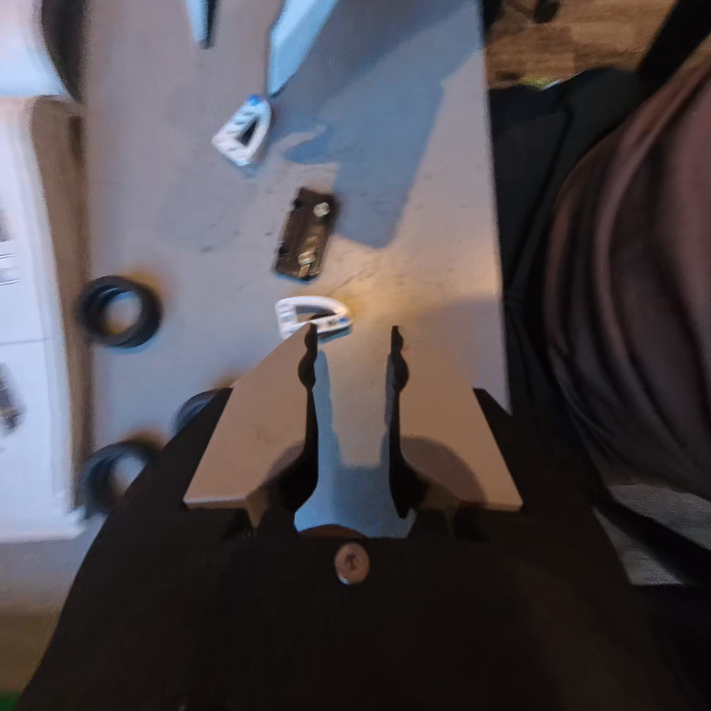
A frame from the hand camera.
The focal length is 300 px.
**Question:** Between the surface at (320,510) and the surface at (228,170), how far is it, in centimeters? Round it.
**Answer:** 22 centimeters

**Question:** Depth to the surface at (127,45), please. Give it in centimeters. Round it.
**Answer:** 20 centimeters

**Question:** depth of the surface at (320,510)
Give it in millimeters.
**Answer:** 176 millimeters

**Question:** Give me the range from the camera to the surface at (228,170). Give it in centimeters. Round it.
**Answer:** 19 centimeters

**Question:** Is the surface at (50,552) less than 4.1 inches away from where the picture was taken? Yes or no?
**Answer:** no

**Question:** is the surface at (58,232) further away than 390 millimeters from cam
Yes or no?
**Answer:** no

